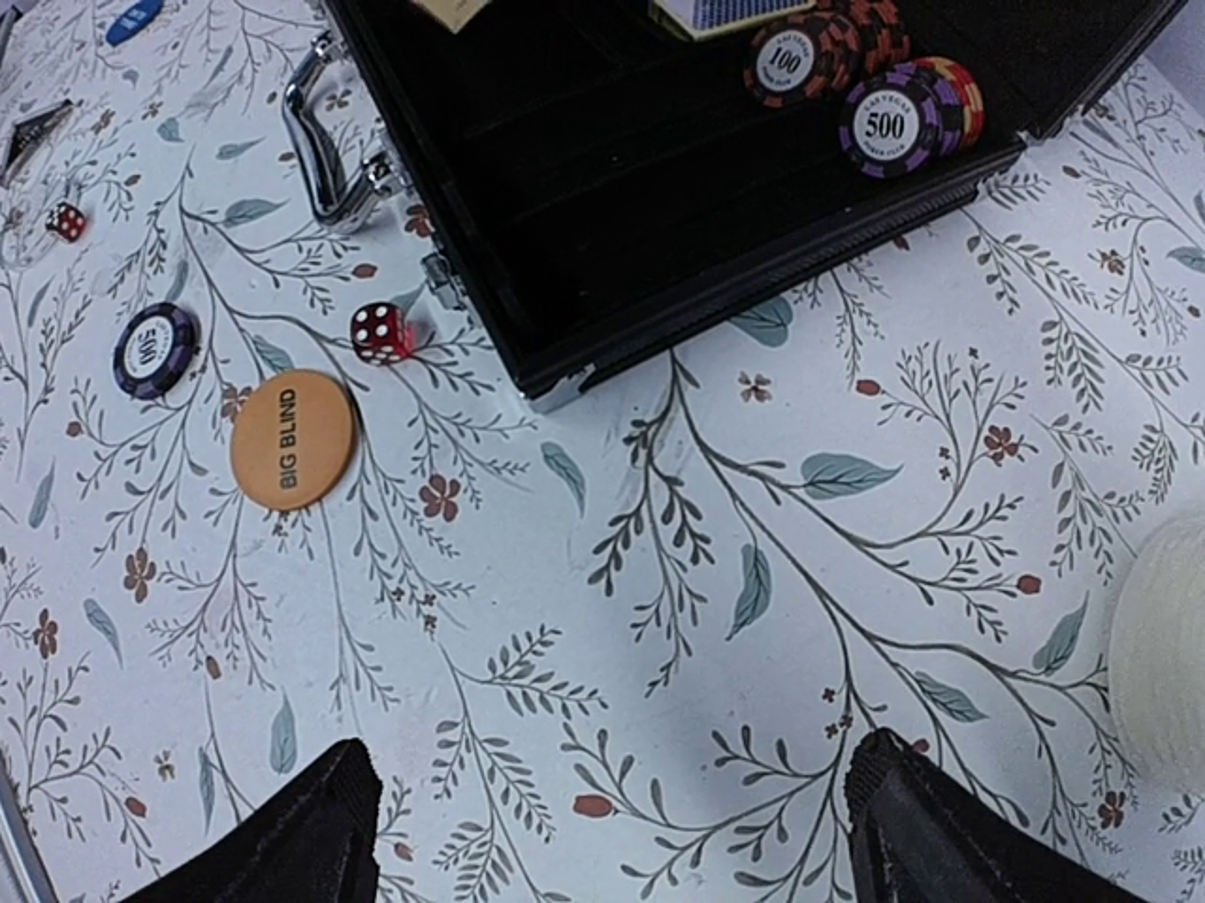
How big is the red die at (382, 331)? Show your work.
Physical size ≈ 1.9 cm
Opposite edges: (382, 303), (382, 364)
Size in the image = 364 - 303 = 61 px
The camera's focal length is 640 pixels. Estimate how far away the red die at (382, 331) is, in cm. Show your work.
Depth = focal length * physical size / size in the image = 640 * 1.9 / 61 = 19.9 cm
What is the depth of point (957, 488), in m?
0.18
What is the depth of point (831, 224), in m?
0.18
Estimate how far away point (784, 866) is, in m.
0.15
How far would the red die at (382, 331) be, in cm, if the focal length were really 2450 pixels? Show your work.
Depth = focal length * physical size / size in the image = 2450 * 1.9 / 61 = 76.3 cm
